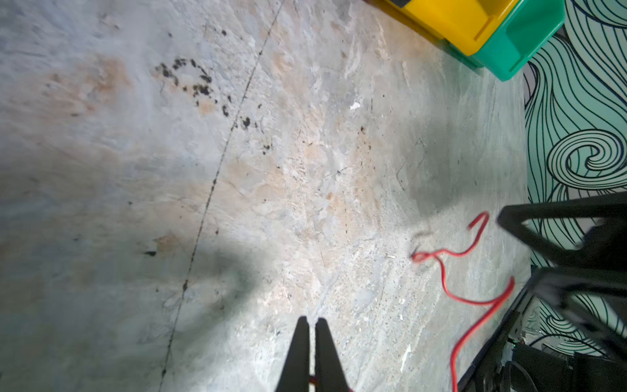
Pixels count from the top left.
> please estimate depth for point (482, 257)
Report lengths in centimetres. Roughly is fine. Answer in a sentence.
The distance from the camera to point (482, 257) is 31 centimetres.
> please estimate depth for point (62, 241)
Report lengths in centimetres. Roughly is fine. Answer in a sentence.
The distance from the camera to point (62, 241) is 8 centimetres.
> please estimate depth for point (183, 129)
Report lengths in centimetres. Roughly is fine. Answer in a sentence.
The distance from the camera to point (183, 129) is 10 centimetres.
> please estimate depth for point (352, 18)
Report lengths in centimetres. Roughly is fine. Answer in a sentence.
The distance from the camera to point (352, 18) is 16 centimetres.
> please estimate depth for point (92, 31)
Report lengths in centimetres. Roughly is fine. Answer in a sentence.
The distance from the camera to point (92, 31) is 8 centimetres.
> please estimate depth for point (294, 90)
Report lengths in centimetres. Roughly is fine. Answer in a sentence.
The distance from the camera to point (294, 90) is 13 centimetres.
